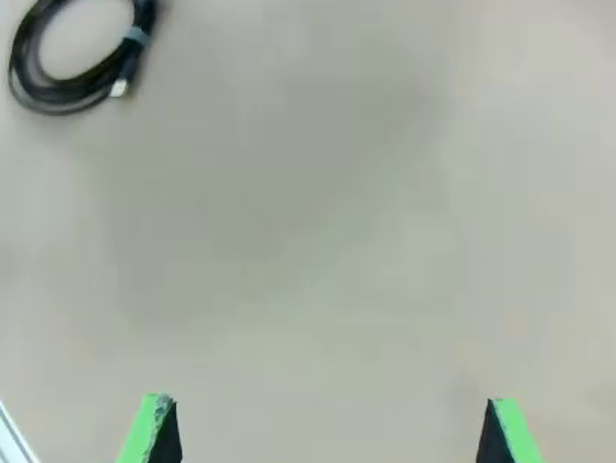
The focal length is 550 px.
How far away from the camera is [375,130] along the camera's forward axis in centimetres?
37.6

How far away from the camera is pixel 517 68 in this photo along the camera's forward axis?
14.78 inches

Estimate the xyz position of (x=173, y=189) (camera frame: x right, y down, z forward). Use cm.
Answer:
(-9.7, -3.1, 38.5)

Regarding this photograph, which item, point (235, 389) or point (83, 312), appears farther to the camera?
point (83, 312)

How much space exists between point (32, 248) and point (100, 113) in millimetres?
120

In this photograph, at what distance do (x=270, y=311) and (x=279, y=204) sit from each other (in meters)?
0.07

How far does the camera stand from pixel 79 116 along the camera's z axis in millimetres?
417

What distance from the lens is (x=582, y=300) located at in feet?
1.06

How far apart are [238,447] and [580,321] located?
234mm

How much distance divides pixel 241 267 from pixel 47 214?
169 millimetres

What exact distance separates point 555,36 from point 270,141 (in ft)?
0.78

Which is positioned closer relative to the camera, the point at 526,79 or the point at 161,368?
the point at 161,368

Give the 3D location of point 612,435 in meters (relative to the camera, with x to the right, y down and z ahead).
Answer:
(0.195, 0.129, 0.294)

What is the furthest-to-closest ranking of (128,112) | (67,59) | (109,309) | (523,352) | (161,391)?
(67,59)
(128,112)
(109,309)
(161,391)
(523,352)

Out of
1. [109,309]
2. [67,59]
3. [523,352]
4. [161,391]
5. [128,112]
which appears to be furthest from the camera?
[67,59]

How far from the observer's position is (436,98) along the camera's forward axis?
0.38 meters

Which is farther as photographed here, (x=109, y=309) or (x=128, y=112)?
(x=128, y=112)

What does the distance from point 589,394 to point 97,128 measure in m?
0.41

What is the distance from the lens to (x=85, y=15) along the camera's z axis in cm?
45.2

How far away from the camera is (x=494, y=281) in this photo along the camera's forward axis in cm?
33.4

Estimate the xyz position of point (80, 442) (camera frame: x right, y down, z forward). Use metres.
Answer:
(-0.160, 0.146, 0.339)

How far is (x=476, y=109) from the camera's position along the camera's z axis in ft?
1.22

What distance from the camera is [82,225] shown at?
15.25 inches
